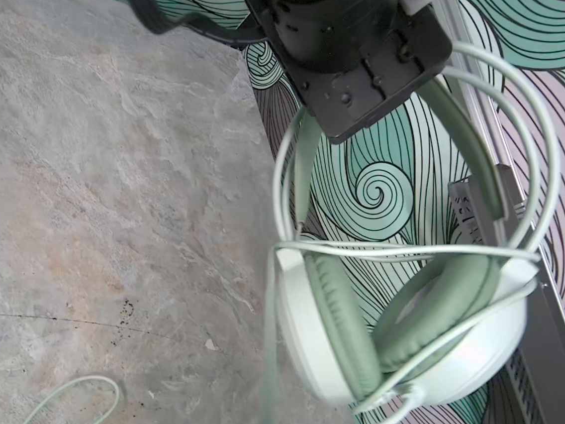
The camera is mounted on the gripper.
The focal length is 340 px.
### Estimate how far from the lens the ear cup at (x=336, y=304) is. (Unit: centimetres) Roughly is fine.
21 cm

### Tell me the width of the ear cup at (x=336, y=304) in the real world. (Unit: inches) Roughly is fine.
1 in

